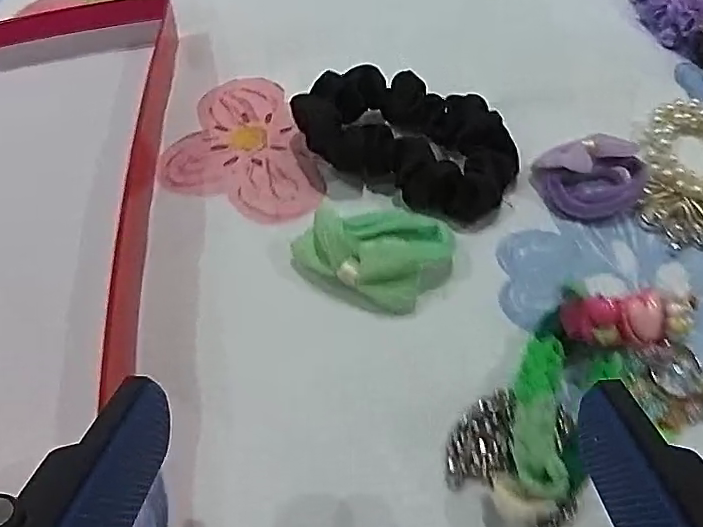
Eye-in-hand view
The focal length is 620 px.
Ignore everything else; how wide is the black scrunchie at (x=402, y=140) (cm)?
Roughly 4.9 cm.
Can u tell how long the black scrunchie at (x=402, y=140) is
(Unit: cm)
Roughly 9.3 cm.
How much distance separates the camera from the black scrunchie at (x=402, y=140) (cm)?
Roughly 23.3 cm.
What is the direct line distance between the black scrunchie at (x=402, y=140) and the shallow red box at (x=136, y=205) (cm)?
Roughly 10.1 cm.
